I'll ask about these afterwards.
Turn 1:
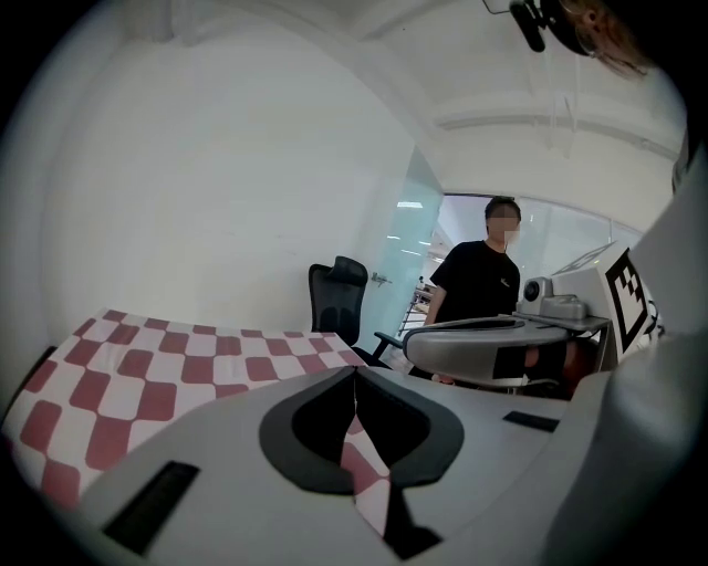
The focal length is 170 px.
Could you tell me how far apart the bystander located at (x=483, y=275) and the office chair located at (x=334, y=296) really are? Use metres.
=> 0.918 m
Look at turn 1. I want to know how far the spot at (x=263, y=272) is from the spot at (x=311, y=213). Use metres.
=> 0.483 m
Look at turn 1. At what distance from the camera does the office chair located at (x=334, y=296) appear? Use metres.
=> 1.152 m
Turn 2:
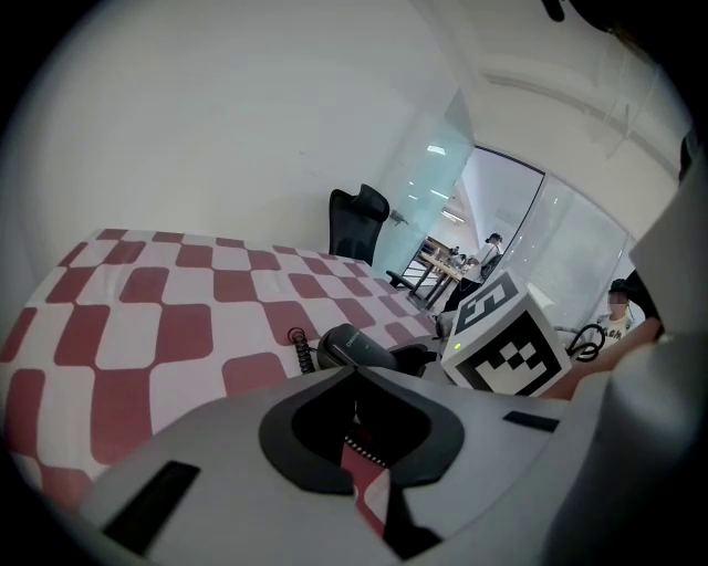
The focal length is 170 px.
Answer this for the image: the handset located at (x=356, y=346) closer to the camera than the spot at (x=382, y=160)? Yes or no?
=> Yes
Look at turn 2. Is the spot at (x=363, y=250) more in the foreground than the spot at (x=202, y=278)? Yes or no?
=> No
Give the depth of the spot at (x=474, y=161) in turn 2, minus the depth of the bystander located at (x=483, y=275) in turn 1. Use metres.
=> 0.862 m
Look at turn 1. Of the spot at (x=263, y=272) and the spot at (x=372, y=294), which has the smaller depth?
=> The spot at (x=263, y=272)
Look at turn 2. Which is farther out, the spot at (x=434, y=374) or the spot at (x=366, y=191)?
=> The spot at (x=366, y=191)
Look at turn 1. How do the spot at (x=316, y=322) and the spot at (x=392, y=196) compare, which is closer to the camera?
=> The spot at (x=316, y=322)
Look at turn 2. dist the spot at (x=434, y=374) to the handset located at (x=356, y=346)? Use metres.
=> 0.078 m
